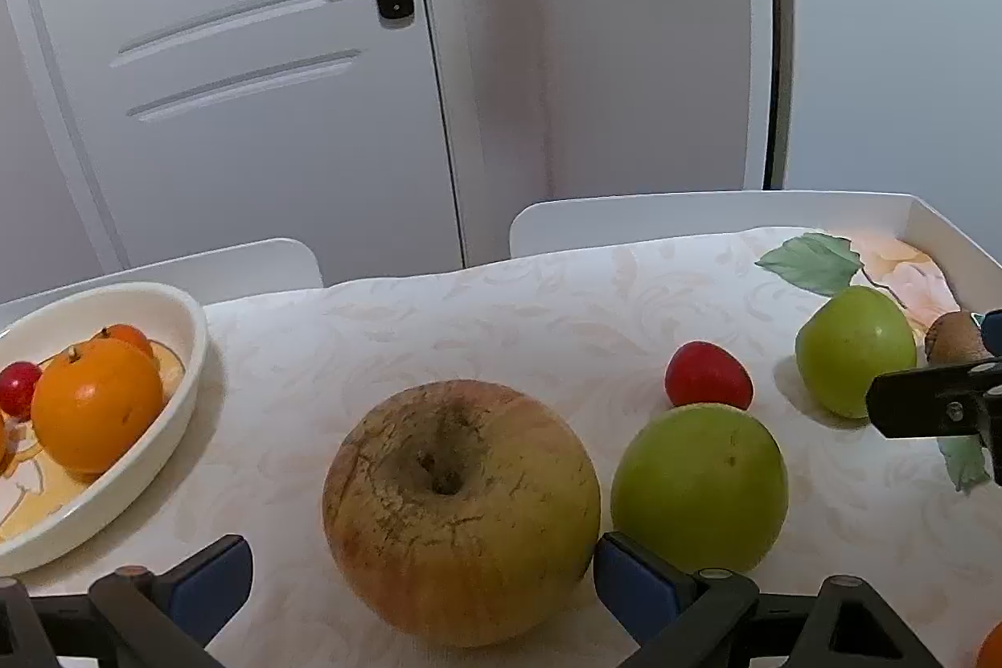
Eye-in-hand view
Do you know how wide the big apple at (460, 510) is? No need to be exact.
Probably around 7 centimeters.
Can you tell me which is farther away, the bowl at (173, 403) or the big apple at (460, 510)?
The bowl is further.
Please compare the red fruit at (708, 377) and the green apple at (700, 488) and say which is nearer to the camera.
Closer: the green apple
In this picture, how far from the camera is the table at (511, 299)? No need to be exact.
29 centimeters from the camera.
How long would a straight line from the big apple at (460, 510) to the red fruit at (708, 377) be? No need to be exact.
Straight line: 13 centimeters.
